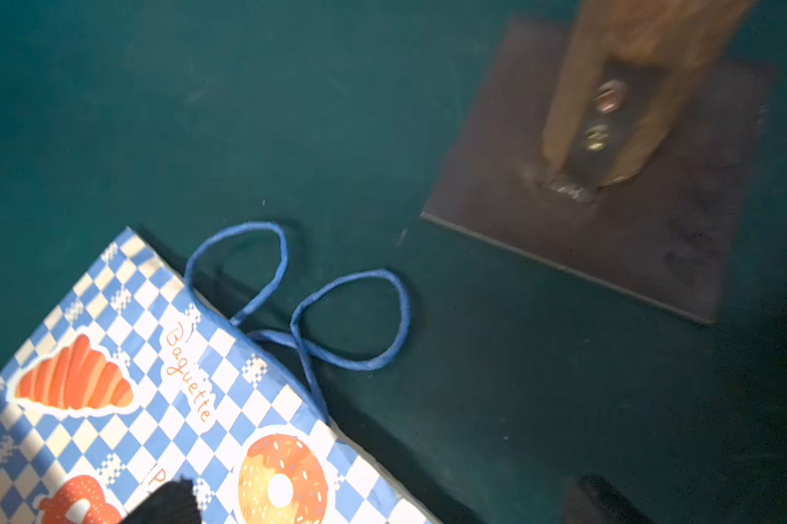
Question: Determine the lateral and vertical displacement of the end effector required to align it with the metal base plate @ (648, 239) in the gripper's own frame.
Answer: 13.4 cm to the right; 0.9 cm up.

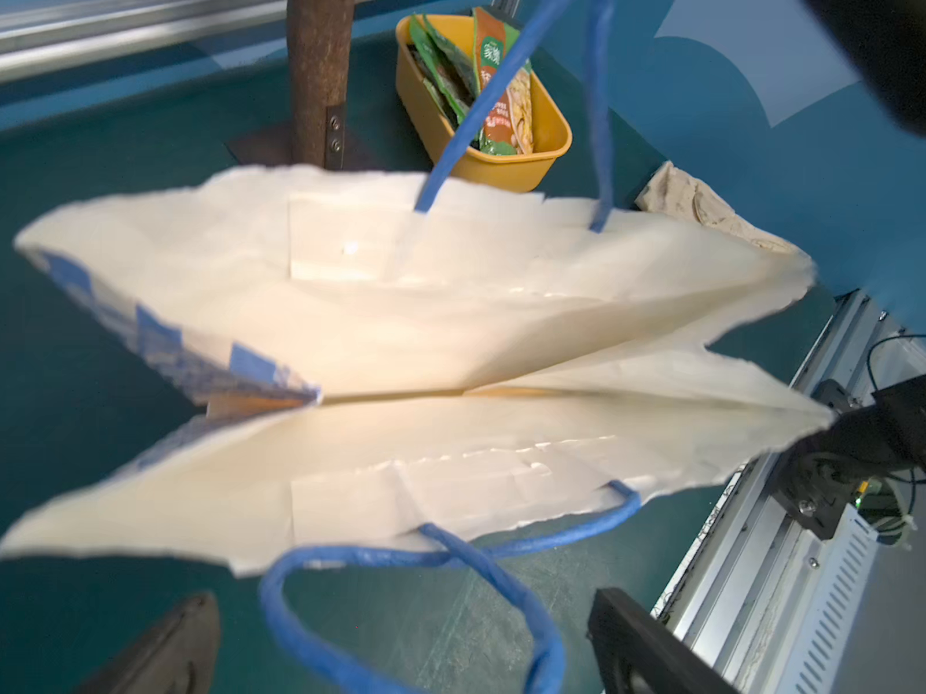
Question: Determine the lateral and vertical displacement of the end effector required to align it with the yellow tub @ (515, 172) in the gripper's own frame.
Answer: 11.7 cm to the right; 7.0 cm up.

